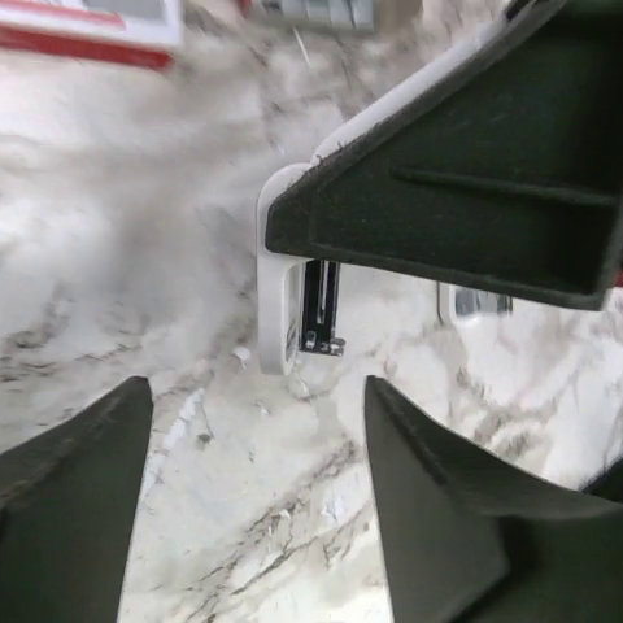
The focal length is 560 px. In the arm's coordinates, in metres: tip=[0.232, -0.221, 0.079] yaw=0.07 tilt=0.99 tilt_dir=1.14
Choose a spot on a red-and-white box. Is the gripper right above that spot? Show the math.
Red-and-white box: at (120, 31)
Where the gripper would land: (147, 361)
Gap right in the image: about -0.017 m
Gap up in the image: about 0.107 m
Image right, in the arm's axes = (cos(yaw), sin(yaw)) = (cos(0.07), sin(0.07)) = (0.998, 0.070)
Image up, in the arm's axes = (-sin(yaw), cos(yaw)) = (-0.070, 0.998)
Move = gap right * image right + gap up * image up = -0.017 * (0.998, 0.070) + 0.107 * (-0.070, 0.998) = (-0.024, 0.106) m
Target = tip + move = (0.232, -0.221) + (-0.024, 0.106) = (0.208, -0.115) m
Length of the move = sqrt((-0.024)^2 + 0.106^2) = 0.109 m
Lined up (within 0.02 m)? 0.109 >= 0.02, so no
